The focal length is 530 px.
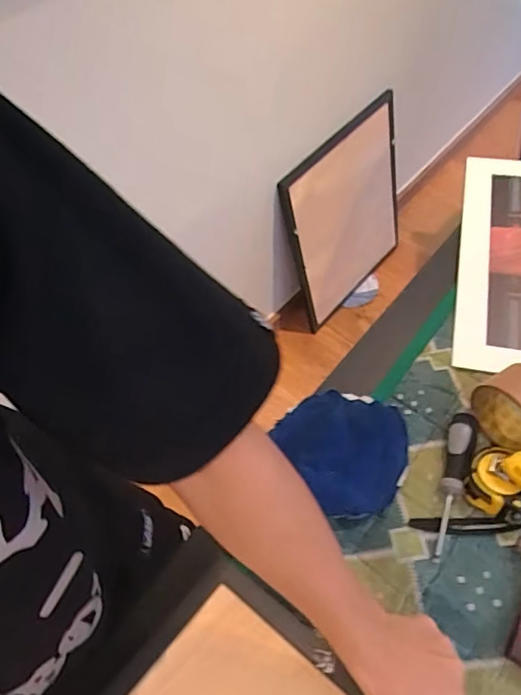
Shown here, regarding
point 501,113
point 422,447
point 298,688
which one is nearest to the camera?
point 298,688

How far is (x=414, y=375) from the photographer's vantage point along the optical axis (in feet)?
2.091

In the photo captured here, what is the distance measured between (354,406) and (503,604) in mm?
245

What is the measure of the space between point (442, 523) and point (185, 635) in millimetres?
278

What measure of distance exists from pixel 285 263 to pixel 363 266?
0.328m

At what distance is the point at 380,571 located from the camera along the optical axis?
20.08 inches

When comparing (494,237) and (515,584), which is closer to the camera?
(515,584)

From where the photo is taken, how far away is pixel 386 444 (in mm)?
572

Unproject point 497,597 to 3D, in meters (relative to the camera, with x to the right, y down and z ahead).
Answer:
(0.226, 0.239, 0.488)

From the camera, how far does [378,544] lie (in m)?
0.525

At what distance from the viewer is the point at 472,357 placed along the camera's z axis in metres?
0.650

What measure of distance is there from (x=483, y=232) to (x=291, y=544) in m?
0.597

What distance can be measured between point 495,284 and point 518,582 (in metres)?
0.381

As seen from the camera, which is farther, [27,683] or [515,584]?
[515,584]

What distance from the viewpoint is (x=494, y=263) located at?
73.0 centimetres

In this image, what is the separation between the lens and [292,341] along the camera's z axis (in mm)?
1647

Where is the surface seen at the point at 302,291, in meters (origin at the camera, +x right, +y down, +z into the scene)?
(0.128, -0.162, 1.580)

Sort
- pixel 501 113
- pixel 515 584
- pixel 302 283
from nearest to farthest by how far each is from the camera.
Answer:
pixel 515 584 < pixel 302 283 < pixel 501 113

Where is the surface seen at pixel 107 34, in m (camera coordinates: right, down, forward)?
(-0.226, -0.462, 0.816)

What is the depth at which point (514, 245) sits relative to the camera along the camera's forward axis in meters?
0.743

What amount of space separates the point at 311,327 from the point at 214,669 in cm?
125.2

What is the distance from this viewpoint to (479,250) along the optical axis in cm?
74.6

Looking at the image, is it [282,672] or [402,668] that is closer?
[402,668]
